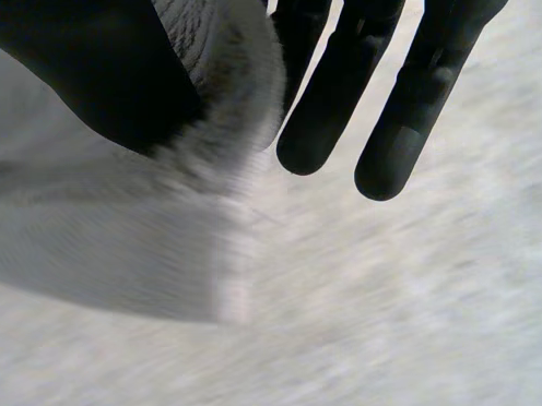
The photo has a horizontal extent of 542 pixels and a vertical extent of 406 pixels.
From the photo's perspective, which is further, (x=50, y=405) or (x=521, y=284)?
(x=521, y=284)

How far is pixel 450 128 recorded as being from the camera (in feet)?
2.24

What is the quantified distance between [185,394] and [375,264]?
0.31 metres

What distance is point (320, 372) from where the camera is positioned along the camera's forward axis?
1.982 feet

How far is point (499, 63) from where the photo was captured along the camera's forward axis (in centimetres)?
71.9

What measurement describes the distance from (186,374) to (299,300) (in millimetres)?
175

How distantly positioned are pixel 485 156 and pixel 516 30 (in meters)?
0.23

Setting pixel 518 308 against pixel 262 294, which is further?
pixel 518 308

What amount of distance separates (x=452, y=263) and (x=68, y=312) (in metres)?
0.55

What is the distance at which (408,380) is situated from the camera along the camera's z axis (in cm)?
65.4

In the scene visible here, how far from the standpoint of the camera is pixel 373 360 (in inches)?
24.92

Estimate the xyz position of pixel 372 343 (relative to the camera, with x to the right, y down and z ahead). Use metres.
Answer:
(0.144, 0.201, 0.633)

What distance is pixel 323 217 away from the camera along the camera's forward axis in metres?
0.61

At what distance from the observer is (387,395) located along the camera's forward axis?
641mm

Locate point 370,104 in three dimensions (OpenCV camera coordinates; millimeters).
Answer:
(146, -145, 633)

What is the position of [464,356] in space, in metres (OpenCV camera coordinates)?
(0.301, 0.238, 0.691)

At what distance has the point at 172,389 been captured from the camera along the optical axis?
53.6cm

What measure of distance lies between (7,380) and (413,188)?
58.8 cm

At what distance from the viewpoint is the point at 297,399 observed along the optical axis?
593mm

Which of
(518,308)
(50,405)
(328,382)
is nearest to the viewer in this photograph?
(50,405)

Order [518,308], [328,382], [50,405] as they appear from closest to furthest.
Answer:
[50,405] < [328,382] < [518,308]

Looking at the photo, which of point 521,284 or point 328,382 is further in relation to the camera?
point 521,284

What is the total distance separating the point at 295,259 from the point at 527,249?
0.42 m
